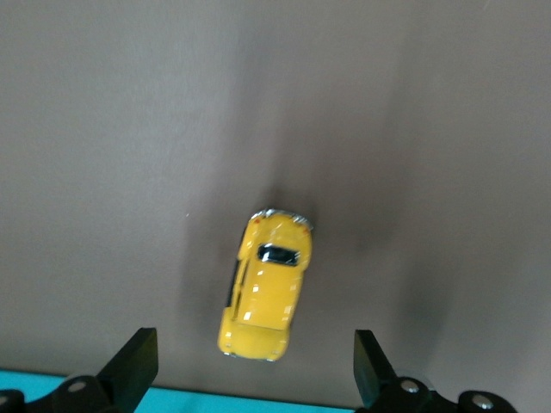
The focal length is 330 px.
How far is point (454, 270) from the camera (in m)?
0.248
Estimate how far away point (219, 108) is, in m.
0.207
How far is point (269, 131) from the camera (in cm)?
21.3
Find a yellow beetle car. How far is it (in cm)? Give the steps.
Location: (274, 253)
Edge pixels: (248, 358), (285, 211)
Size in pixels = sqrt((285 - 248)^2 + (358 - 211)^2) = 152 px
Actual size: about 9.5 cm
Depth = focal length * actual size / size in pixels = 330 * 9.5 / 152 = 20.6 cm
